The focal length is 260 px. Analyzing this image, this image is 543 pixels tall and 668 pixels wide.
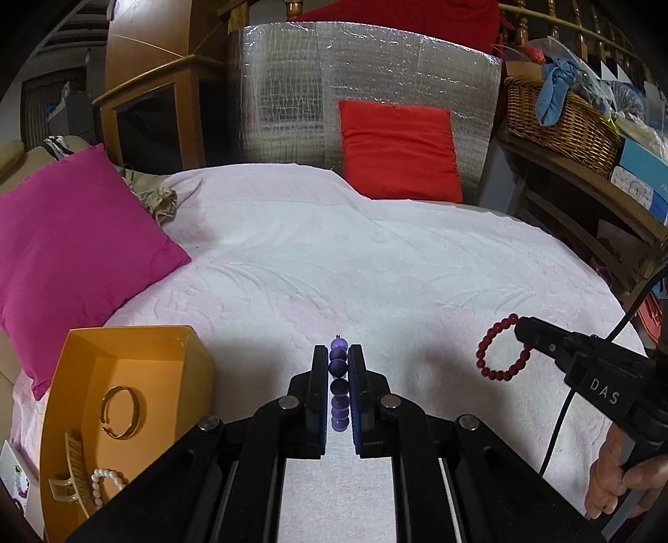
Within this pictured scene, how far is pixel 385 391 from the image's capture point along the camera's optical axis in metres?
0.086

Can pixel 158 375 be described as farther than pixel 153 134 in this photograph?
No

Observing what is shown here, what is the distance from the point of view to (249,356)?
260mm

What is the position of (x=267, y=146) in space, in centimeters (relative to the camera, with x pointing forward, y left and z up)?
(85.6, 25.1, 53.6)

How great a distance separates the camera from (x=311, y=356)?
267mm

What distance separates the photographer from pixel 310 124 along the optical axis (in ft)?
2.628

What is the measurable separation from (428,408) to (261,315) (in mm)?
216

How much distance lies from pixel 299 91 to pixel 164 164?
53.3 centimetres

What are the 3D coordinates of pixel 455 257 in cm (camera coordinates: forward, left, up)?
(41.1, -21.2, 5.1)

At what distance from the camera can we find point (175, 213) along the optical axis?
46.2 centimetres

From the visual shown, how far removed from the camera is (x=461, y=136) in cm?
78.7

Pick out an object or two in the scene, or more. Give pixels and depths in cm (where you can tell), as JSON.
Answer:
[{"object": "pale pink textured bedspread", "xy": [376, 267], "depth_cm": 38.7}, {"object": "open orange box", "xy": [125, 347], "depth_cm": 21.0}, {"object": "purple round-bead bracelet", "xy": [338, 383]}, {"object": "gold bangle", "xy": [123, 412]}]

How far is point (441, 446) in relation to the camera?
6.4 cm

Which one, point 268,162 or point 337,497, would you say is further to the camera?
point 268,162

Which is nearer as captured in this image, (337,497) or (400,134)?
(337,497)

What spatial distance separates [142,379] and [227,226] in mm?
356

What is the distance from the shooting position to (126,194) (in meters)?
0.336

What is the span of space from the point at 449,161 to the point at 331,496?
0.904 m
